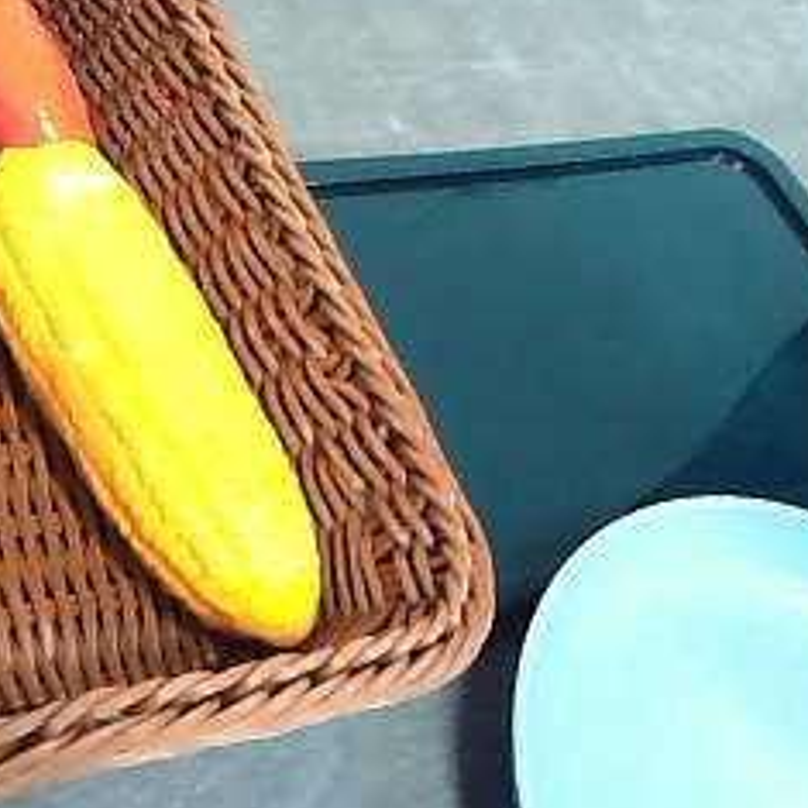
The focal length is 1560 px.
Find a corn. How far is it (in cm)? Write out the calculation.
Pixel: (97, 311)
Edge pixels: (69, 442), (231, 351)
Size in pixels = sqrt((231 - 69)^2 + (442 - 351)^2) = 186 px
Physical size ≈ 4.2 cm
Distance = focal length * physical size / size in pixels = 1560 * 4.2 / 186 = 35.2 cm
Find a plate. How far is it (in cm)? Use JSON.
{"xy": [740, 672], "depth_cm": 44.6}
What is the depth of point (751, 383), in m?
0.53
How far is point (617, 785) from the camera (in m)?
0.40
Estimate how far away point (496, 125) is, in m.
0.56
